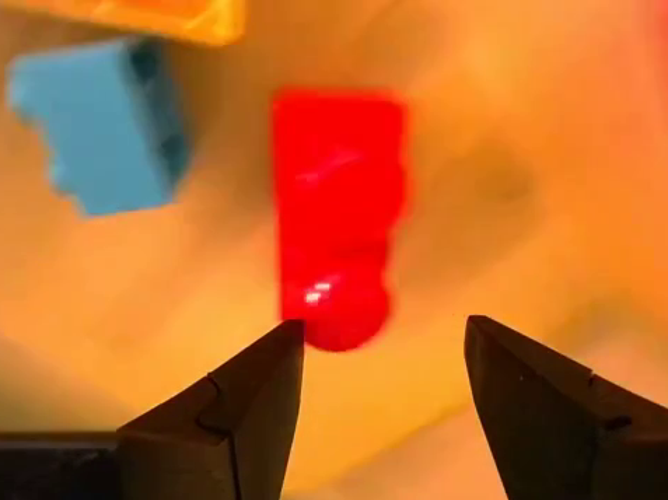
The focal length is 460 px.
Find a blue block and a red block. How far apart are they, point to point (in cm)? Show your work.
Blue block: at (102, 126), depth ≈ 8.6 cm
Red block: at (334, 210), depth ≈ 10.0 cm
Gap across the image ≈ 4.6 cm
Depth gap = 10.0 - 8.6 = 1.4 cm
Distance = sqrt(gap across the image^2 + depth gap^2) = sqrt(4.6^2 + 1.4^2) = 4.8 cm
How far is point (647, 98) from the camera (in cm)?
12.9
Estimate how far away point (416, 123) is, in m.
0.126
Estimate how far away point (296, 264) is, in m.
0.108
